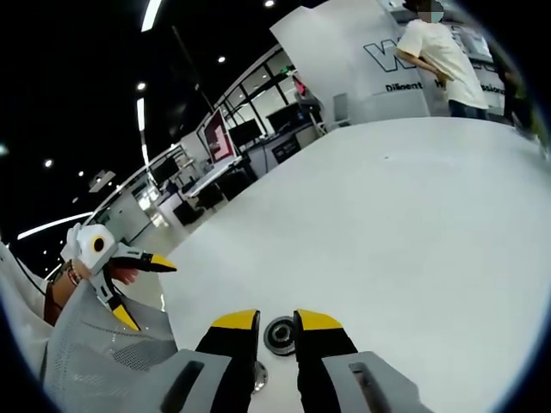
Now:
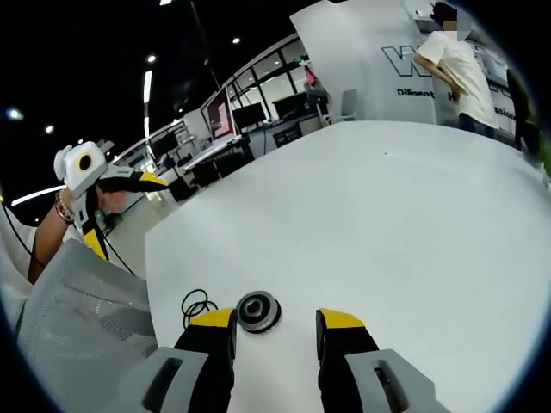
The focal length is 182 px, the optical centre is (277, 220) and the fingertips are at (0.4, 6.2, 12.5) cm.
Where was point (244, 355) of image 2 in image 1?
[276, 377]
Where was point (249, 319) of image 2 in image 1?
[277, 344]
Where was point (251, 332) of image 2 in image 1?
[281, 355]
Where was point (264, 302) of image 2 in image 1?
[291, 327]
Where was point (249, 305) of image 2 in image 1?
[276, 330]
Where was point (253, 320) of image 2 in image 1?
[282, 345]
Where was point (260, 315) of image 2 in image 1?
[288, 339]
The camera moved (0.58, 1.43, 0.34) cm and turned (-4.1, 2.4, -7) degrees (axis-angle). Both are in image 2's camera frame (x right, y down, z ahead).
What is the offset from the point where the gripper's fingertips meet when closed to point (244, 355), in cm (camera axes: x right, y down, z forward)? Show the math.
Match in image 1: (276, 377)
Lens distortion: too large to triangulate
Estimated depth ≈ 13.1 cm
Right of the camera ≈ -2.9 cm
Down from the camera ≈ 12.3 cm
From the fingertips = (right, down, depth) - fingertips = (-2.9, 12.3, 13.1) - (0.4, 6.2, 12.5) = (-3.3, 6.1, 0.6) cm
Would the fingertips close on that exact spot? no
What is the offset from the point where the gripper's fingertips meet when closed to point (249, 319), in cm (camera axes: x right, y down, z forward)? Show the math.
Match in image 1: (277, 344)
Lens distortion: too large to triangulate
Estimated depth ≈ 14.6 cm
Right of the camera ≈ -2.5 cm
Down from the camera ≈ 8.9 cm
From the fingertips = (right, down, depth) - fingertips = (-2.5, 8.9, 14.6) - (0.4, 6.2, 12.5) = (-2.9, 2.7, 2.1) cm
Would the fingertips close on that exact spot? no
